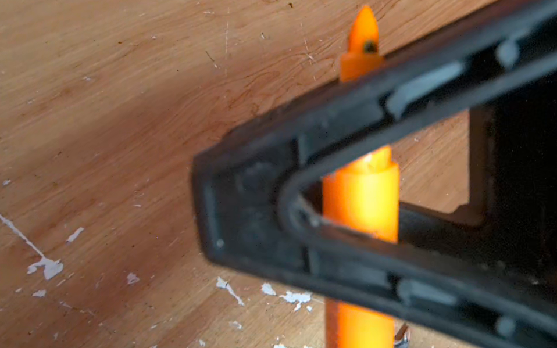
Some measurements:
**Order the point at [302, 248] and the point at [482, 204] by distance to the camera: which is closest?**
the point at [302, 248]

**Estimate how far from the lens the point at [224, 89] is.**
321 millimetres

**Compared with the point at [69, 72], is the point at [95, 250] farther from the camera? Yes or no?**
no

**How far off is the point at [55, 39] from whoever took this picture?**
325 millimetres

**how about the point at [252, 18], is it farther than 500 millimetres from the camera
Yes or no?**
no

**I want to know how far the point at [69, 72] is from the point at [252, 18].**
145 millimetres

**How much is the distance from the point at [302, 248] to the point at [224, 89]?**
274 millimetres

